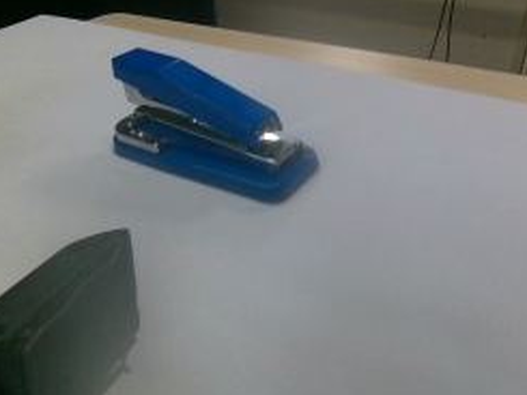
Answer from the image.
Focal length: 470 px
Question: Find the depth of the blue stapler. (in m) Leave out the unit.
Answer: 0.274

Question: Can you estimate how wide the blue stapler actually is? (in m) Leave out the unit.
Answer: 0.057

